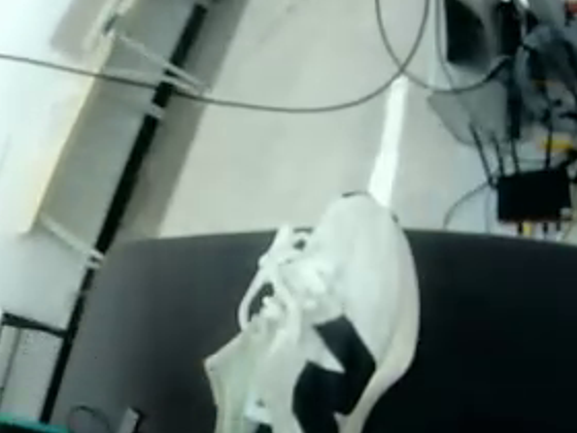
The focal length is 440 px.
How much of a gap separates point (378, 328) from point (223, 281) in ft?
0.920

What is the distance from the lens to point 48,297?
107.38 inches

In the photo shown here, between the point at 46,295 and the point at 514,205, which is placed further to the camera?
the point at 46,295

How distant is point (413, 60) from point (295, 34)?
101.4cm

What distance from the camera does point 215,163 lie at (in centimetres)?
247.9

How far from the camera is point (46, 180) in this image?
7.587 feet

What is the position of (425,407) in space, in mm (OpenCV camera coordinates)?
(107, 129, 288)

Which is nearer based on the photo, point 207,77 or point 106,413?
point 106,413

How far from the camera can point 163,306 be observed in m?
0.627

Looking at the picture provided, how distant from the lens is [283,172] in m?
1.968

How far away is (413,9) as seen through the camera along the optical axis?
5.752ft

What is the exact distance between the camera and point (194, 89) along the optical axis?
3.142m

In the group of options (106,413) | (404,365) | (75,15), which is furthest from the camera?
(75,15)

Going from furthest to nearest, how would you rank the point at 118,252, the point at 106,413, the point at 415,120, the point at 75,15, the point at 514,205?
the point at 75,15 > the point at 415,120 > the point at 514,205 > the point at 118,252 > the point at 106,413

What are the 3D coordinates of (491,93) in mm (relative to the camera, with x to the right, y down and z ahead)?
(488, -309, 925)

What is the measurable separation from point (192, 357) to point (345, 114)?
1487mm

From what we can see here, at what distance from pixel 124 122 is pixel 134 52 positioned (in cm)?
59.9

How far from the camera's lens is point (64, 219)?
292.6cm

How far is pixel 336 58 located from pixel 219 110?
38.61 inches

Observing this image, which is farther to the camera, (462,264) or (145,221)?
(145,221)

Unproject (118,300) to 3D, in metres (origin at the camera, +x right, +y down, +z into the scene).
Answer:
(-0.318, 0.153, 0.761)

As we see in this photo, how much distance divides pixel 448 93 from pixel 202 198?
5.552 feet

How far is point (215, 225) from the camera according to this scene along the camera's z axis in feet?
7.199
